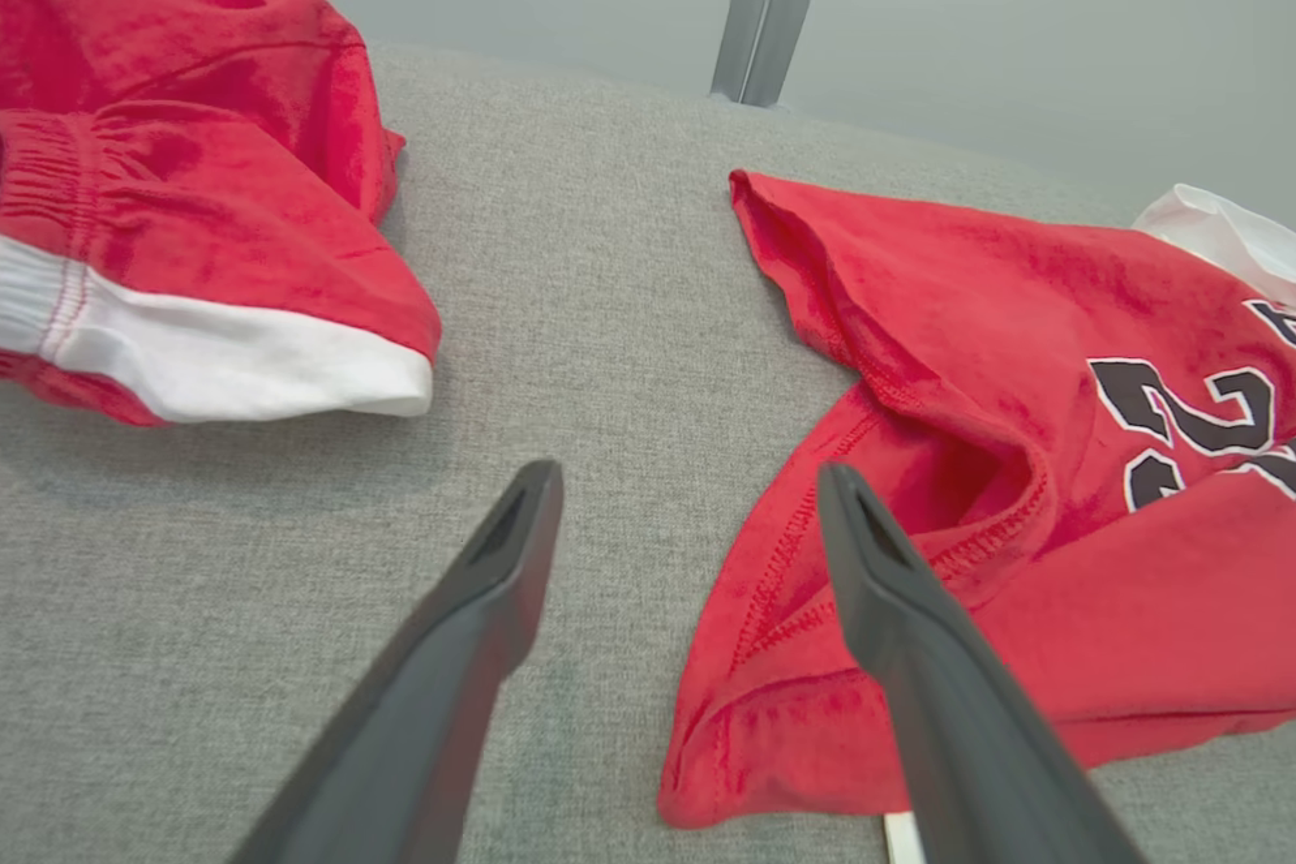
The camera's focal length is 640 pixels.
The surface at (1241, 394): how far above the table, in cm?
1.5

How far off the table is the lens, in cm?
17.3

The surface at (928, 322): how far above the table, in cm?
1.9

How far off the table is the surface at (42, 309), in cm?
6.0

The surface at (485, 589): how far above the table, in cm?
9.5

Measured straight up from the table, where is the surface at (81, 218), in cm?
6.9

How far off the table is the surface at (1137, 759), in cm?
0.0

